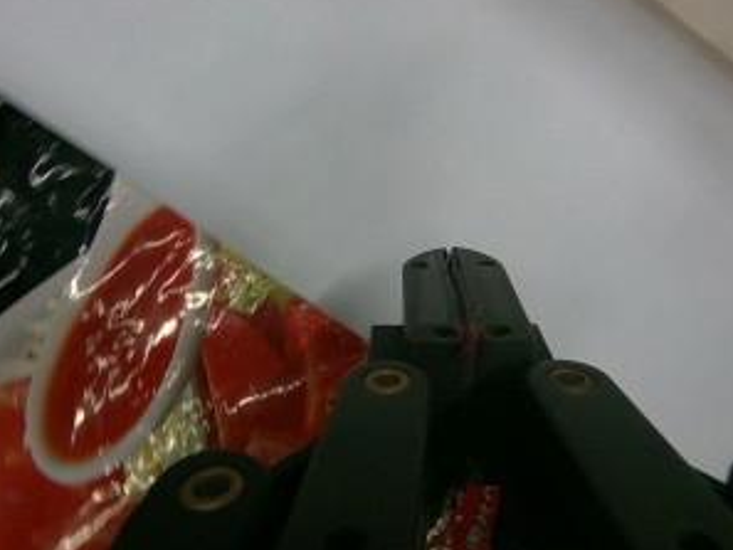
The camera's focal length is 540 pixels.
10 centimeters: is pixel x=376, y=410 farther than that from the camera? nope
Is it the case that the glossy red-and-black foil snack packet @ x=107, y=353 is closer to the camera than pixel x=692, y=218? yep
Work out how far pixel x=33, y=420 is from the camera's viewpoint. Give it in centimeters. approximately 10.9 centimeters
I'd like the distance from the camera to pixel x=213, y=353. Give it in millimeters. approximately 99 millimeters
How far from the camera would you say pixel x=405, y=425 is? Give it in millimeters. approximately 65 millimeters
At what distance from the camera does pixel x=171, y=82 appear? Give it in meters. approximately 0.145 meters
